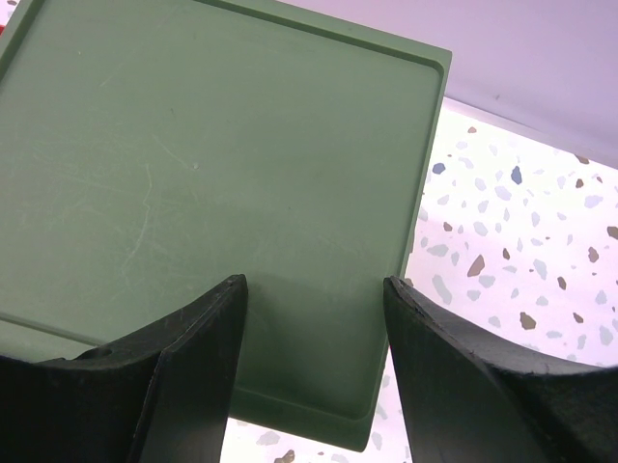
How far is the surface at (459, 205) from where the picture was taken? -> The surface at (459, 205) has a depth from the camera of 40.5 centimetres.
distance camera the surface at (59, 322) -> The surface at (59, 322) lies at roughly 14.5 centimetres from the camera.
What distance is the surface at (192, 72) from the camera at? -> The camera sees the surface at (192, 72) at a depth of 17.3 centimetres.
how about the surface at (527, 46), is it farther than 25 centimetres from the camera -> Yes.
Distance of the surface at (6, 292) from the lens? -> Looking through the camera, the surface at (6, 292) is about 14.7 centimetres away.
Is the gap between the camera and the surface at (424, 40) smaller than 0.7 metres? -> Yes.
